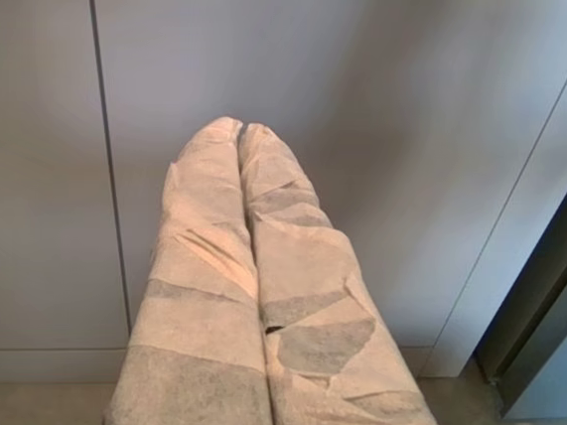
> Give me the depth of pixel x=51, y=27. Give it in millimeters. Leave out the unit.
529
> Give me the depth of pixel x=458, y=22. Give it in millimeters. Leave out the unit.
611
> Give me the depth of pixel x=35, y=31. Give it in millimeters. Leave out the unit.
528
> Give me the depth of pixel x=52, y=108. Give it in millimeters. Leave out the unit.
591
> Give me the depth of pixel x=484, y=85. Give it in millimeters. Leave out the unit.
673
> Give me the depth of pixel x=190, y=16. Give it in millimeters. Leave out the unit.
550
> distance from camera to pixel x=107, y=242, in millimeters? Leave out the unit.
746
